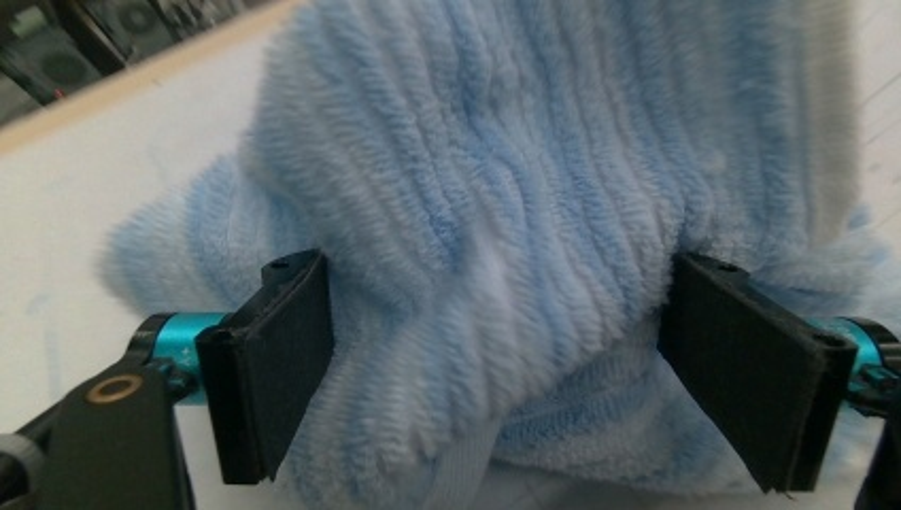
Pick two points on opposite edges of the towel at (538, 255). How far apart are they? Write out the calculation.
True size ≈ 19.9 cm
Endpoints: (105, 255), (889, 255)
Size in pixels = 889 - 105 = 784 px
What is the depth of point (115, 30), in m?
1.199
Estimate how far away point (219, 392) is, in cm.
6.7
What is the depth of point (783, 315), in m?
0.070
